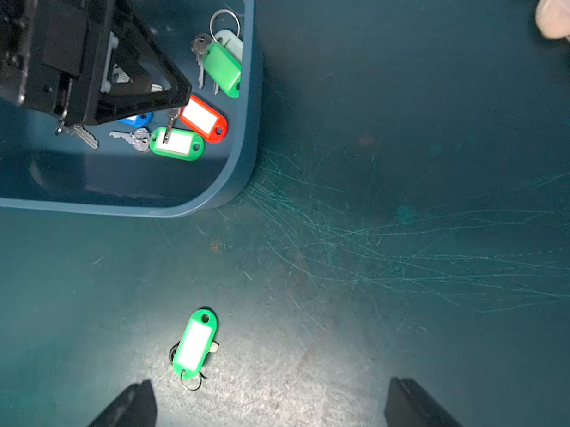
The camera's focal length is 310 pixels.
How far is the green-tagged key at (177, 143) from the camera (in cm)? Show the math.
Actual span ≈ 4.8 cm
Edge pixels: (150, 138), (204, 149)
Span in the image = √((204 − 150)² + (149 − 138)²) = 55 px
Distance from the camera = focal length × actual span ÷ span in the image = 310 × 4.8 ÷ 55 = 27.1 cm
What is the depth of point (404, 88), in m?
0.22
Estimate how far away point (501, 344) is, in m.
0.20
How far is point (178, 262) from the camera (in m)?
0.26
